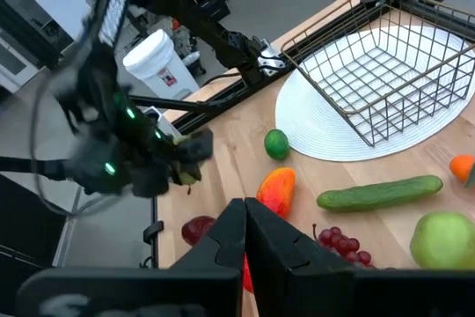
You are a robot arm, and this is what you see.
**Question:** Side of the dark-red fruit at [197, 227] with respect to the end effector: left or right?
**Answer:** left

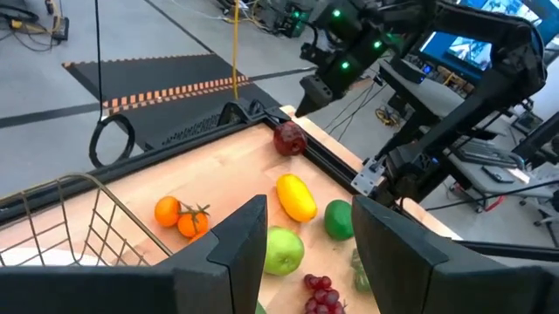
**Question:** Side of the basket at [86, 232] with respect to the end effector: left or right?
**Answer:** left

